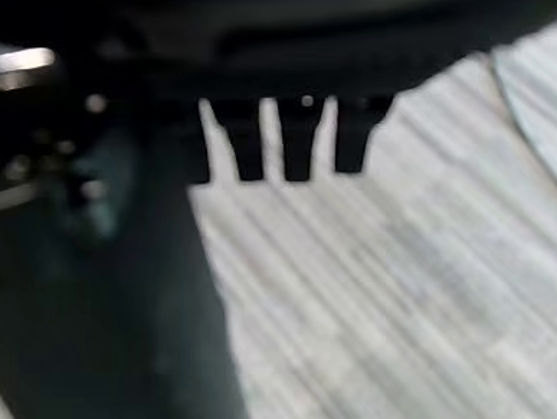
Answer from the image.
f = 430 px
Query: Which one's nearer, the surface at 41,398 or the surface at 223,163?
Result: The surface at 41,398, it seems.
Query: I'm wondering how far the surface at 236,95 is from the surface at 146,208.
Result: About 0.9 in apart.
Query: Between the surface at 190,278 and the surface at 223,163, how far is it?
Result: Best guess: 23.0 in.
